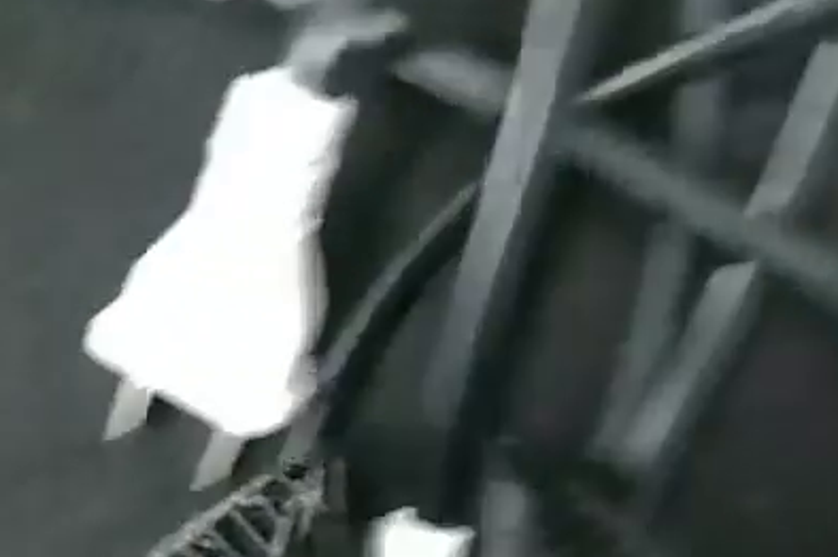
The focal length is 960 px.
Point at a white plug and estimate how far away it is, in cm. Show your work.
Pixel: (213, 322)
Endpoints: (174, 402), (352, 104)
Span in the image = √((352 − 174)² + (402 − 104)²) = 347 px
Actual span ≈ 3.8 cm
Depth = focal length × actual span ÷ span in the image = 960 × 3.8 ÷ 347 = 10.5 cm
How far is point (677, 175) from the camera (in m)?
0.103
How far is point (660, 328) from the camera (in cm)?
11.2
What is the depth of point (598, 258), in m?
0.112
